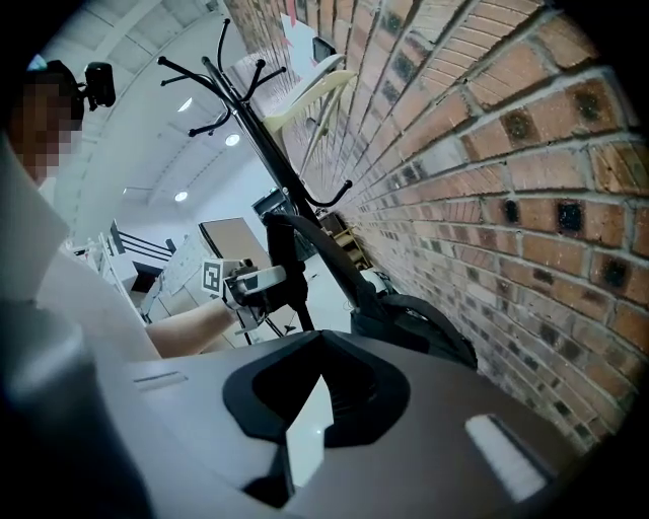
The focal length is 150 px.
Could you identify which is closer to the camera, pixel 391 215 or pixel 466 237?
pixel 466 237

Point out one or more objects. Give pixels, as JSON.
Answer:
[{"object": "bag", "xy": [416, 323]}]

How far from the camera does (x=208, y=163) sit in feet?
14.262

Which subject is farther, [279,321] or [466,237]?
[279,321]

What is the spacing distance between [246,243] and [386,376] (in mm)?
2487

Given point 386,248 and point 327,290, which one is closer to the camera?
point 386,248

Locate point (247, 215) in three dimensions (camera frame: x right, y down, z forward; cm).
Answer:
(-286.4, -154.0, 520.6)

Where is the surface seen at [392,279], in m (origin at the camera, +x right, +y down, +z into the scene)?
(0.599, 0.198, 1.287)

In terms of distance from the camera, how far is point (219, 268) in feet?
0.787

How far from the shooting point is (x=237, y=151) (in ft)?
14.580

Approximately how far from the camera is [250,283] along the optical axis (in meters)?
0.251

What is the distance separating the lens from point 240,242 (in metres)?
2.070

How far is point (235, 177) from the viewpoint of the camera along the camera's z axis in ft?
15.595

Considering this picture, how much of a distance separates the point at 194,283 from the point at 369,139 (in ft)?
7.916

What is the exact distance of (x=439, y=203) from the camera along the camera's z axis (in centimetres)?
31.4

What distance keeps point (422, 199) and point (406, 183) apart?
0.231 feet

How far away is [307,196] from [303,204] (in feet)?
0.076

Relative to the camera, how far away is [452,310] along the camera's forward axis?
1.646ft
